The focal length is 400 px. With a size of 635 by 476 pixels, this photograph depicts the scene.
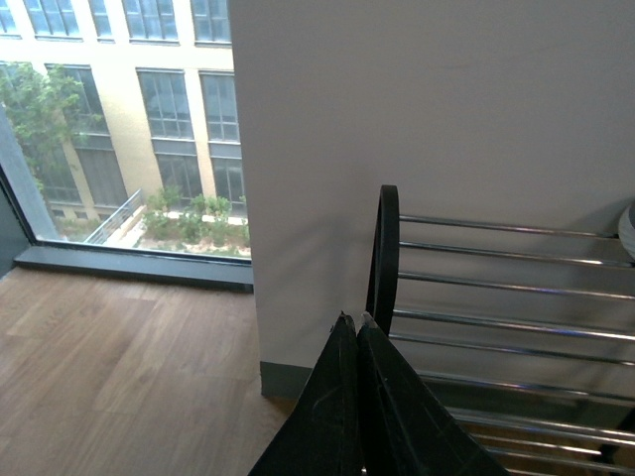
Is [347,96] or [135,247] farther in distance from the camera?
[135,247]

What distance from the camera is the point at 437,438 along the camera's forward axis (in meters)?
0.06

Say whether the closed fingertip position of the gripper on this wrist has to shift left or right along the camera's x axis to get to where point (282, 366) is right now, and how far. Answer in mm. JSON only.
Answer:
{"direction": "left", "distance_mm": 78}

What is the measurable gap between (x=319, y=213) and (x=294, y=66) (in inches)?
7.63

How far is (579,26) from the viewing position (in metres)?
0.39

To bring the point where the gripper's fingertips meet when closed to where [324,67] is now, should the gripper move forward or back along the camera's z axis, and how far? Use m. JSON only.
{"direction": "forward", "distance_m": 0.340}

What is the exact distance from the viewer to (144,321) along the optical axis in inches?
39.54

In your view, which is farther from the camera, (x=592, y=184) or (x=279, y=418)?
(x=279, y=418)

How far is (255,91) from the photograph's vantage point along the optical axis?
465mm

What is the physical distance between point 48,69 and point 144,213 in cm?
39.6

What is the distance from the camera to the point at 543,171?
476mm

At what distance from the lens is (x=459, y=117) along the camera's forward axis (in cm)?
45.5

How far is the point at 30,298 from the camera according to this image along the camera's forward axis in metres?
1.05

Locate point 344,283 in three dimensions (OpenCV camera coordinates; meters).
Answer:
(0.042, 0.063, 0.616)

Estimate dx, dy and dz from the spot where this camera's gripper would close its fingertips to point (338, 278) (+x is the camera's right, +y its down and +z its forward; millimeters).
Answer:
(24, 34, 511)

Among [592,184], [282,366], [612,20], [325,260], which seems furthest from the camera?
[282,366]

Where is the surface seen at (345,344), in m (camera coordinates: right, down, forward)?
(0.006, 0.022, 0.084)

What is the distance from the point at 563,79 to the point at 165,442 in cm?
85.7

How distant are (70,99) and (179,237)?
0.43m

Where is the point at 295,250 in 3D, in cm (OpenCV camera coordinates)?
(-3.3, 1.2, 59.6)

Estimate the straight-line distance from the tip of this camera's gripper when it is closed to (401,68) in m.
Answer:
0.40

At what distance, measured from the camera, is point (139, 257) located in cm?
116.3

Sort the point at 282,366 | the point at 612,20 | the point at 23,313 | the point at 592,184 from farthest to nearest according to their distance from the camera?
the point at 23,313
the point at 282,366
the point at 592,184
the point at 612,20

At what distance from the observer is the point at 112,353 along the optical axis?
92.2 centimetres

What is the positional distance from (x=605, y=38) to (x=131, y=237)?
1148 mm

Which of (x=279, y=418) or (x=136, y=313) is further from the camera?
(x=136, y=313)

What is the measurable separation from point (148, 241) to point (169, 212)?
0.14 m
